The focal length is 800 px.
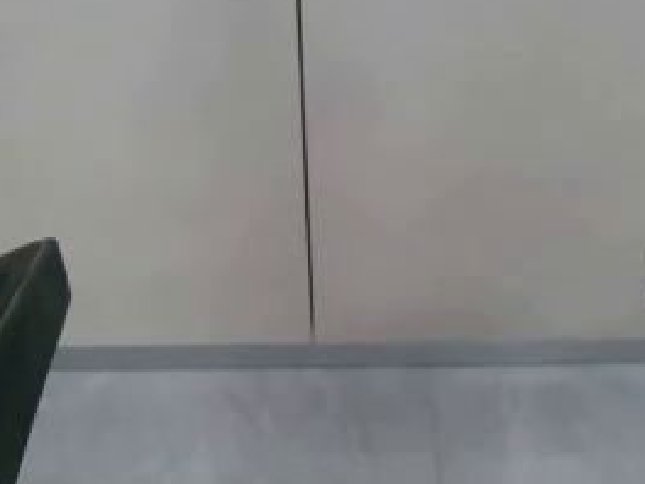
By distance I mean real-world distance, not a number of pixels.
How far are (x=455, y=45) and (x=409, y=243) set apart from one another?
0.190 metres

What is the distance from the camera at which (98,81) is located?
54.5cm

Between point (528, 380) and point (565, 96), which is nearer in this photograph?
point (565, 96)

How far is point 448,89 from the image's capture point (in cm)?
55.9

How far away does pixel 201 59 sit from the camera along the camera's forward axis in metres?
0.535

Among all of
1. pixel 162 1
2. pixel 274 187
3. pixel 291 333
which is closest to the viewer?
pixel 162 1

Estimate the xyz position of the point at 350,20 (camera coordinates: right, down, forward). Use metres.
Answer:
(0.018, -0.141, 0.518)

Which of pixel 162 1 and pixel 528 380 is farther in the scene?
pixel 528 380

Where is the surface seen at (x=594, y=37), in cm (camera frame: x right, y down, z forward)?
(18.0, -13.4, 53.5)

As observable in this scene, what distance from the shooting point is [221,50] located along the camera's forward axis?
53.0 cm

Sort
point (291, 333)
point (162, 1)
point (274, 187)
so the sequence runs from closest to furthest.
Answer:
1. point (162, 1)
2. point (274, 187)
3. point (291, 333)

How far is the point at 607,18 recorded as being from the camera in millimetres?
524

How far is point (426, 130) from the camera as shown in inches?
23.04

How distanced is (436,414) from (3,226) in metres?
0.480

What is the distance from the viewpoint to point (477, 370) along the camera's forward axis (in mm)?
887

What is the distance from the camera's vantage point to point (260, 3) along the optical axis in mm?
508

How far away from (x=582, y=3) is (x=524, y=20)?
0.037 m

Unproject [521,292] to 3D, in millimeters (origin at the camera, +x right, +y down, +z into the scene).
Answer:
(183, 46, 728)

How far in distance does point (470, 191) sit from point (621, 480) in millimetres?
377

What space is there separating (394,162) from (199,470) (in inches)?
15.68

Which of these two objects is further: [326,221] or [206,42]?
[326,221]

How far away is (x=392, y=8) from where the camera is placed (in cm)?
51.2

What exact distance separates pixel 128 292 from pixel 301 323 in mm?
163
